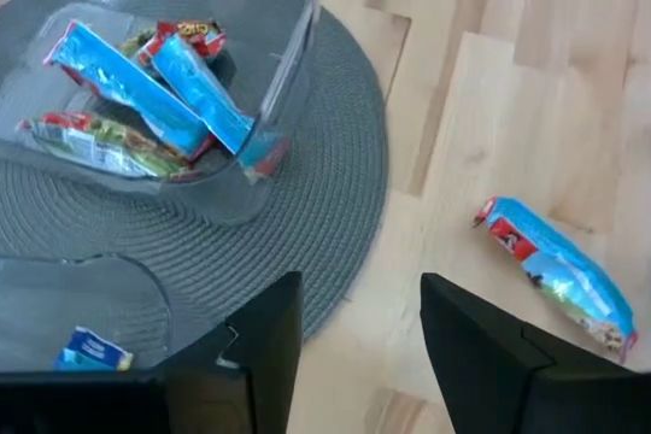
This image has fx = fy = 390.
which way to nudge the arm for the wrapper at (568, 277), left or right Right for the wrapper at (568, 277).
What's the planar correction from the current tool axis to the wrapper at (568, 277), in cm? Move the gripper 13.9 cm right and 5.9 cm down.
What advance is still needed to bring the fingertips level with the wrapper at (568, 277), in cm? 11.6 cm forward.
